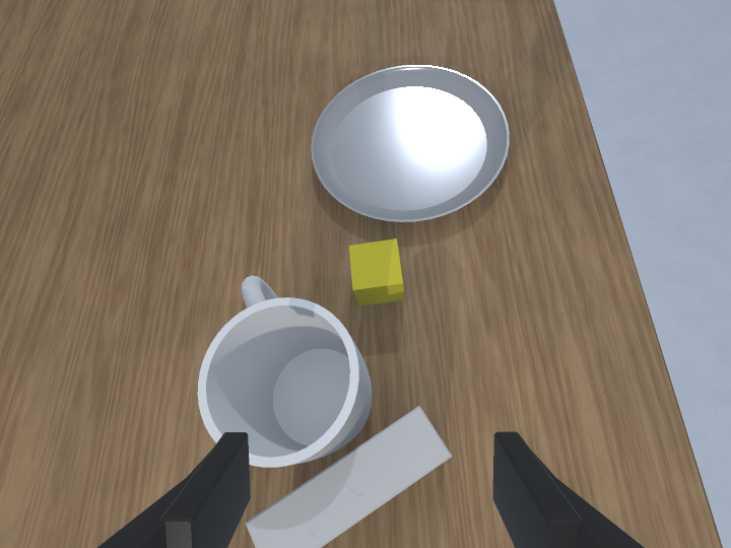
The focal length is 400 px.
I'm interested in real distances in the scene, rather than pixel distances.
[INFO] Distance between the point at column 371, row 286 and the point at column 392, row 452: 10 centimetres
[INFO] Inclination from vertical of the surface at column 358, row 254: 90 deg
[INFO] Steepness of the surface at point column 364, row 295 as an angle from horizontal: 90 deg
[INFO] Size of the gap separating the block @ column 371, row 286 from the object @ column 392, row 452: 7 centimetres
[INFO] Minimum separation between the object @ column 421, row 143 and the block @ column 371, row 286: 2 centimetres
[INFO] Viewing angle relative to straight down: 24 deg
